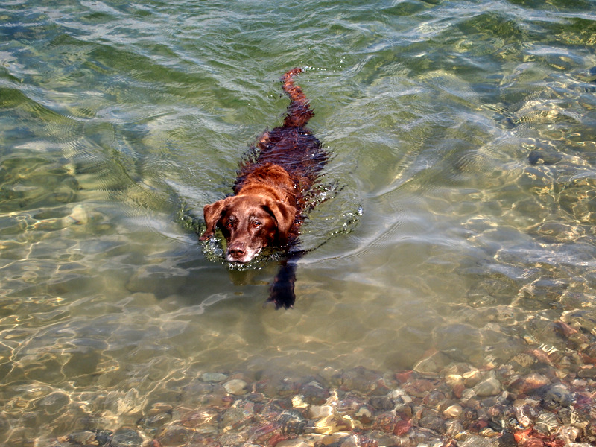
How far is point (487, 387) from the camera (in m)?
3.918
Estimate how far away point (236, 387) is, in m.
3.984
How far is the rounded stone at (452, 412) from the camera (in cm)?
375.8
